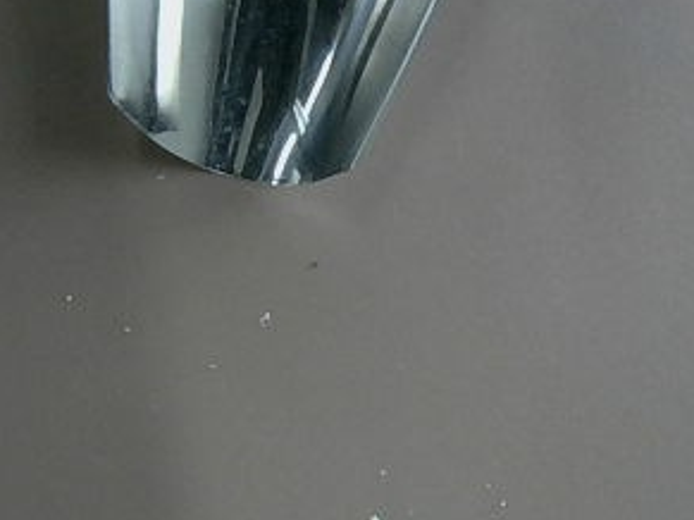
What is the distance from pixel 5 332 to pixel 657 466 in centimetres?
19.3

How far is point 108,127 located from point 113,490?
4.11 inches

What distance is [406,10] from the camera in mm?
290

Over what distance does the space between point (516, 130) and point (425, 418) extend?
0.088m

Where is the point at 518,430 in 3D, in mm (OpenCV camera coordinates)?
(50, 50, 321)

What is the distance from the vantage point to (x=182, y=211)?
1.044 feet

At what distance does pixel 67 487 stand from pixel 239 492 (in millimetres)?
49

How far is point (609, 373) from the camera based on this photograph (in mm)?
319

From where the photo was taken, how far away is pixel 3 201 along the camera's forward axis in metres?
0.319

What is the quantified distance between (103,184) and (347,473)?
0.109 m

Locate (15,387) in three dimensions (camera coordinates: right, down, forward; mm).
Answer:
(-95, 37, 323)

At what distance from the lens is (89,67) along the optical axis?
1.037ft

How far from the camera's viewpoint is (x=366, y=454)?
1.057 ft

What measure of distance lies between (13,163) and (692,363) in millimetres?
204

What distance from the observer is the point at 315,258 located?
318mm

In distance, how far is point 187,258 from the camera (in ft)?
1.048

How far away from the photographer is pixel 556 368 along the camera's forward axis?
0.319 m

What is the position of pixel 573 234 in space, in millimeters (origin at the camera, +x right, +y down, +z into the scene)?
(66, -7, 316)
